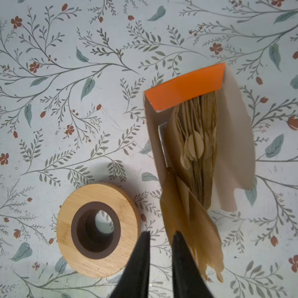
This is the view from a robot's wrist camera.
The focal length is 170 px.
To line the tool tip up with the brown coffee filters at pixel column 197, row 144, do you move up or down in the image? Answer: up
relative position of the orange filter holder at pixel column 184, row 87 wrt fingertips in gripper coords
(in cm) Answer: 1.6 centimetres right, then 7.1 centimetres up, then 4.6 centimetres forward
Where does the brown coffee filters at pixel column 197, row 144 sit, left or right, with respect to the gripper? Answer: right
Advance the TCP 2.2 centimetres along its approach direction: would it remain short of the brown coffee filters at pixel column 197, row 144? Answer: yes
